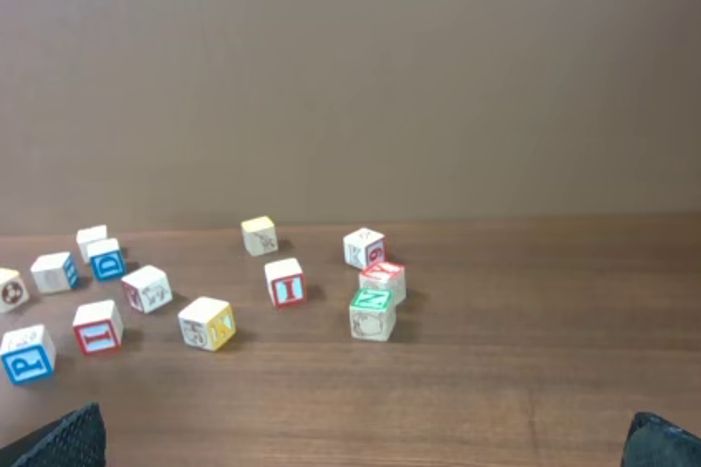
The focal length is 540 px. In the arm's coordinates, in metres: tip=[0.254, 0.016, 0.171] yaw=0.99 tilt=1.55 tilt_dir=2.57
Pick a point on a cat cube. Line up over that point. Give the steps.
Cat cube: at (146, 285)
Spot straight below the gripper: below the image
Offset right in the image ≈ -0.211 m
Offset up in the image ≈ 0.343 m
Image right, in the arm's axes = (cos(yaw), sin(yaw)) = (cos(0.99), sin(0.99)) = (0.549, 0.836)
Image up, in the arm's axes = (-sin(yaw), cos(yaw)) = (-0.836, 0.549)
Move = offset right × image right + offset up × image up = -0.211 × (0.549, 0.836) + 0.343 × (-0.836, 0.549) = (-0.403, 0.012) m
Goal = tip + move = (0.254, 0.016) + (-0.403, 0.012) = (-0.149, 0.028) m
Length of the move = √((-0.403)² + 0.012²) = 0.403 m
Lined up to begin with (within 0.02 m)? 0.403 ≥ 0.02, so no
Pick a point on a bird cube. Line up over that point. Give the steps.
Bird cube: at (206, 318)
Spot straight below the gripper: below the image
Offset right in the image ≈ -0.137 m
Offset up in the image ≈ 0.281 m
Image right, in the arm's axes = (cos(yaw), sin(yaw)) = (cos(0.99), sin(0.99)) = (0.549, 0.836)
Image up, in the arm's axes = (-sin(yaw), cos(yaw)) = (-0.836, 0.549)
Move = offset right × image right + offset up × image up = -0.137 × (0.549, 0.836) + 0.281 × (-0.836, 0.549) = (-0.310, 0.040) m
Goal = tip + move = (0.254, 0.016) + (-0.310, 0.040) = (-0.056, 0.056) m
Length of the move = √((-0.310)² + 0.040²) = 0.313 m
Lined up to begin with (within 0.02 m)? 0.313 ≥ 0.02, so no
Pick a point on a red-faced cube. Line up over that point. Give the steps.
Red-faced cube: at (287, 285)
Spot straight below the gripper: below the image
Offset right in the image ≈ -0.084 m
Offset up in the image ≈ 0.342 m
Image right, in the arm's axes = (cos(yaw), sin(yaw)) = (cos(0.99), sin(0.99)) = (0.549, 0.836)
Image up, in the arm's axes = (-sin(yaw), cos(yaw)) = (-0.836, 0.549)
Move = offset right × image right + offset up × image up = -0.084 × (0.549, 0.836) + 0.342 × (-0.836, 0.549) = (-0.332, 0.118) m
Goal = tip + move = (0.254, 0.016) + (-0.332, 0.118) = (-0.078, 0.134) m
Length of the move = √((-0.332)² + 0.118²) = 0.352 m
Lined up to begin with (within 0.02 m)? 0.352 ≥ 0.02, so no
